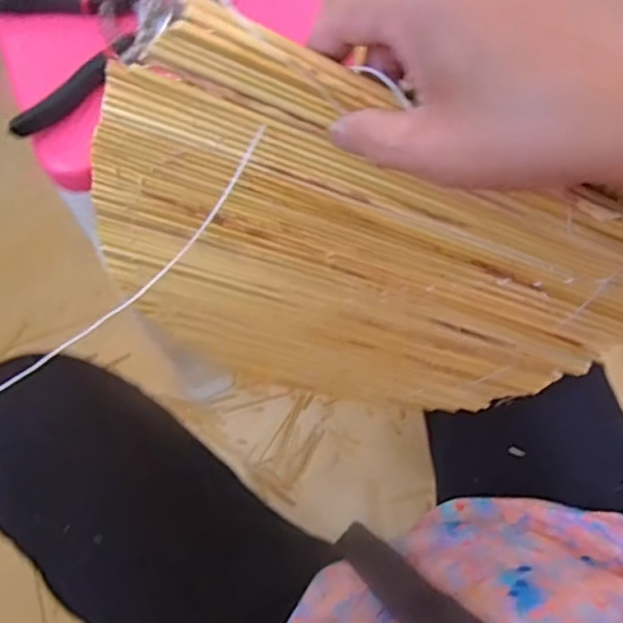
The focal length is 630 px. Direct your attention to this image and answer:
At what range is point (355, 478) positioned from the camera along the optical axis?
31.91 inches

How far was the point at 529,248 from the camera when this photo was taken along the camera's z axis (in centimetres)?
28.2

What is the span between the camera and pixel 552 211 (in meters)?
0.258

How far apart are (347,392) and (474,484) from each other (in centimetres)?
12.1

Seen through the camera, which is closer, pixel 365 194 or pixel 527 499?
pixel 365 194

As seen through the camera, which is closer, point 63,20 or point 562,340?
point 562,340

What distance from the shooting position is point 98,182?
12.47 inches

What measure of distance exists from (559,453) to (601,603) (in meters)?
0.122

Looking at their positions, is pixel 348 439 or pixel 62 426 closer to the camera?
pixel 62 426

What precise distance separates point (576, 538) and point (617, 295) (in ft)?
0.612

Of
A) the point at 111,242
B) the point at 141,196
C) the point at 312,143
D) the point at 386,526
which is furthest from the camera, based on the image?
the point at 386,526

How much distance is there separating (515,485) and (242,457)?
0.442m

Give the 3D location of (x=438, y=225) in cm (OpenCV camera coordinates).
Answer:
(5.8, -3.9, 28.6)

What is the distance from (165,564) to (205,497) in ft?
0.181

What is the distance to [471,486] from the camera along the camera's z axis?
474mm

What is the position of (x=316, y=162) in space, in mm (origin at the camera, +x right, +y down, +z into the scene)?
(3, -62, 271)

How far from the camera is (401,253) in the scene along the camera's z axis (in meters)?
0.310

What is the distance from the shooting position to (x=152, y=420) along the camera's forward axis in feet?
1.591

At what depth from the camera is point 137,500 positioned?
1.527 feet

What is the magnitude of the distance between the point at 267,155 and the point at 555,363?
213 mm

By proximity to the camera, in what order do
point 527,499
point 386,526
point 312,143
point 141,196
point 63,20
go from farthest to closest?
point 386,526 > point 63,20 > point 527,499 > point 141,196 > point 312,143

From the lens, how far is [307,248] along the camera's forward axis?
326 mm

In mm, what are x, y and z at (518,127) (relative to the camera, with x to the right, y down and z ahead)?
(62, -54, 187)
